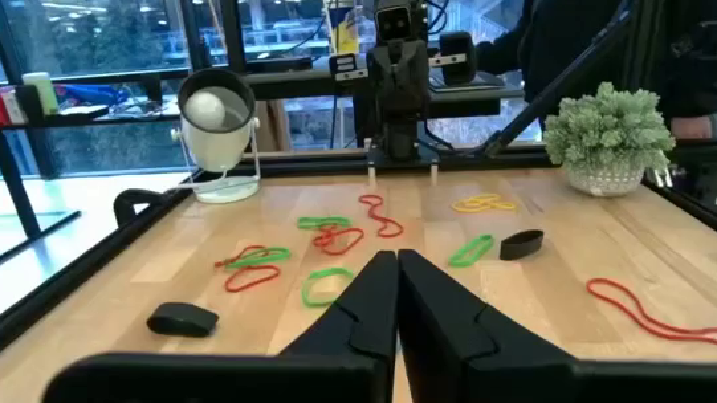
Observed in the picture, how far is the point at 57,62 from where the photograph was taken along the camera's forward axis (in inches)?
127.64

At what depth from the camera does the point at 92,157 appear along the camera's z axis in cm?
355.5

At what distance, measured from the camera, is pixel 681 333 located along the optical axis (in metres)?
0.345

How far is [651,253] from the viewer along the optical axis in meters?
0.458

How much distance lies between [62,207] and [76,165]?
525mm

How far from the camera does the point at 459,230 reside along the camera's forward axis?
0.538m

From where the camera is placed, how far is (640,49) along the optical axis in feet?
2.121

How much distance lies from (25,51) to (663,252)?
418.8 centimetres

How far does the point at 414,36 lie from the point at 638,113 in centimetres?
29.6

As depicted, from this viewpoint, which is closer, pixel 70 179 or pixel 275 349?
pixel 275 349

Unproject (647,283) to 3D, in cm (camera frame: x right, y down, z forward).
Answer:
(27.2, 7.7, 41.0)

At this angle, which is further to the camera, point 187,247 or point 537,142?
point 537,142

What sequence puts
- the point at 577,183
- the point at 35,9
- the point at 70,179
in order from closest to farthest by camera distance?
the point at 577,183 < the point at 35,9 < the point at 70,179

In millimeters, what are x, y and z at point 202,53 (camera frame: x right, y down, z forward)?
(-1192, -1125, 3201)

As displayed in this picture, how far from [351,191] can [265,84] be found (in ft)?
1.858

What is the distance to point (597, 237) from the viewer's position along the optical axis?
0.499 meters

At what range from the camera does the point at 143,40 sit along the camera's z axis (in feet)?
10.438

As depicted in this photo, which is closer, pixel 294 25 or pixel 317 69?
pixel 317 69

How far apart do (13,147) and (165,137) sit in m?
1.321

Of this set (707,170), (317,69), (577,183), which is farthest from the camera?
(317,69)

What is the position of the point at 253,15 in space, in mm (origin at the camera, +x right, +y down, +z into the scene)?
(-777, -1378, 3122)

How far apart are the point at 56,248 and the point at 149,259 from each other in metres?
2.664

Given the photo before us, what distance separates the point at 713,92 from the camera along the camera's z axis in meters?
0.744
